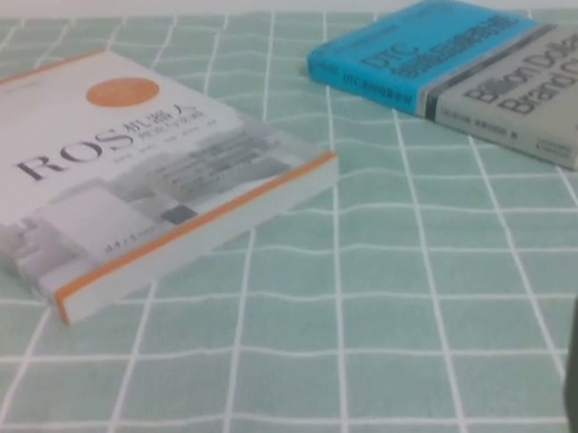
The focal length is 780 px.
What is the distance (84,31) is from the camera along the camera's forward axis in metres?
0.696

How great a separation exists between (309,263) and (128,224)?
0.313 feet

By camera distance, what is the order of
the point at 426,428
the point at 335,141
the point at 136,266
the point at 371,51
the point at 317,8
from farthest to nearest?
1. the point at 317,8
2. the point at 371,51
3. the point at 335,141
4. the point at 136,266
5. the point at 426,428

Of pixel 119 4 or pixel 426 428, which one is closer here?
pixel 426 428

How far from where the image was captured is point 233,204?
41.8 cm

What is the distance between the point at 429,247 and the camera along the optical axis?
40.9 cm

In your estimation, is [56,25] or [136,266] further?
[56,25]

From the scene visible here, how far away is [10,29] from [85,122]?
25.8 centimetres

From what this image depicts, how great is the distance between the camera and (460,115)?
510 mm

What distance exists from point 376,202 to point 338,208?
0.077 ft

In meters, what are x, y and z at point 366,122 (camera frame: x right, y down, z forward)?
(0.053, -0.065, 0.533)

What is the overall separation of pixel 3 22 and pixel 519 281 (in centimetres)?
54.7

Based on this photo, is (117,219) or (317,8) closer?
(117,219)

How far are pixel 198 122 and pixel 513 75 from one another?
0.222 meters

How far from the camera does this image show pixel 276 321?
364 millimetres

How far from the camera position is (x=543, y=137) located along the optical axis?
0.474 m

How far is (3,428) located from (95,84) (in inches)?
11.68

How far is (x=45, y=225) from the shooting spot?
0.410m

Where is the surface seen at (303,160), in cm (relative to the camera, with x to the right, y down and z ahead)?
(0.8, -3.3, 45.7)

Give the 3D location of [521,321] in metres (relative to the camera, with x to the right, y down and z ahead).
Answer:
(0.107, 0.048, 0.358)

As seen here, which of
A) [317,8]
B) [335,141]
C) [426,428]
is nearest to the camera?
[426,428]

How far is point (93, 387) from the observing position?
13.19 inches

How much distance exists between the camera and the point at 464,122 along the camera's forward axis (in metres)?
0.510
